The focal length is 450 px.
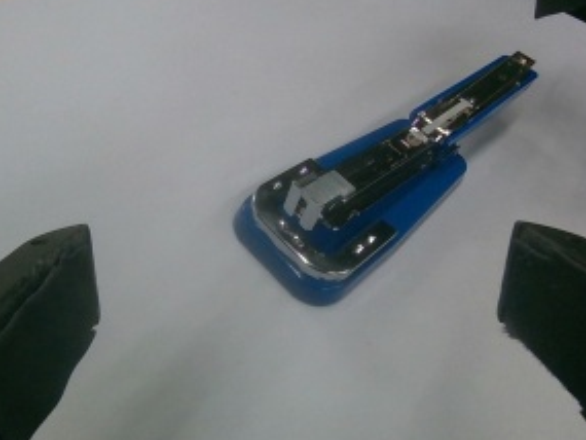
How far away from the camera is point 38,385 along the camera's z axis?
0.224 feet

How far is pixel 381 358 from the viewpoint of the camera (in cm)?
17.4

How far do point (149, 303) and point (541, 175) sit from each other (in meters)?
0.242

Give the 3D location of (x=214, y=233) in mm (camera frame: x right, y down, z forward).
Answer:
(-34, 6, 189)

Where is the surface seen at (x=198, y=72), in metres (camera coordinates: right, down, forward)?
(-0.056, -0.086, 0.257)

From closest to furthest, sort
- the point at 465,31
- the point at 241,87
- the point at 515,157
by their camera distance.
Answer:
1. the point at 241,87
2. the point at 515,157
3. the point at 465,31

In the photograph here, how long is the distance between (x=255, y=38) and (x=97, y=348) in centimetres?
22.8

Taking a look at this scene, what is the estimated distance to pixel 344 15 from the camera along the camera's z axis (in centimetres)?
35.3

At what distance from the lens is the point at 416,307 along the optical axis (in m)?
0.194

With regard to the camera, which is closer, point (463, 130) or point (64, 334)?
point (64, 334)

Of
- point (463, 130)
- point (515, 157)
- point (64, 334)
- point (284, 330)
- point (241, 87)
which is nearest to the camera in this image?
point (64, 334)

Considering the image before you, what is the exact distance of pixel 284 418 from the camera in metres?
0.150

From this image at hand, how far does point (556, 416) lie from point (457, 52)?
277 millimetres

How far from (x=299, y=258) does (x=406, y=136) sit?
0.087 m

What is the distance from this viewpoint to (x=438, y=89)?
317 mm

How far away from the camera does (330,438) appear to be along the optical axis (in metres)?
0.150

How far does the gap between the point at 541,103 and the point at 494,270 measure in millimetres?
185

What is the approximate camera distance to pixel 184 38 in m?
0.275

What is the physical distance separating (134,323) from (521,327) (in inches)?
4.77

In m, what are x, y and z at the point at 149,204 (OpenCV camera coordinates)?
(-0.063, -0.007, 0.190)

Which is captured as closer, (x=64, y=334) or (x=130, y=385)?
(x=64, y=334)

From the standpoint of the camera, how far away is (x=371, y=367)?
17.1cm

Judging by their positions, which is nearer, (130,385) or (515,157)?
(130,385)
